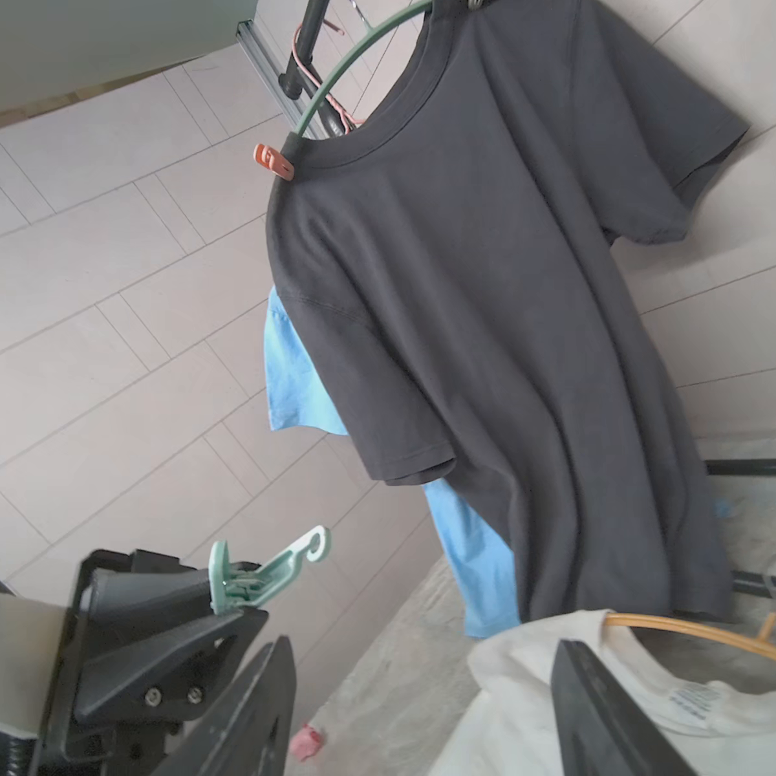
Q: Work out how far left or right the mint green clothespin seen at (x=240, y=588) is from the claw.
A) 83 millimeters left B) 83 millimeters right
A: A
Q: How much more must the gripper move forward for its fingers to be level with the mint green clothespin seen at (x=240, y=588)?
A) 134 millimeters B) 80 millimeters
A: B
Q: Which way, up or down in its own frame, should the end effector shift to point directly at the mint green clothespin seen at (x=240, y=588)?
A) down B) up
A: A
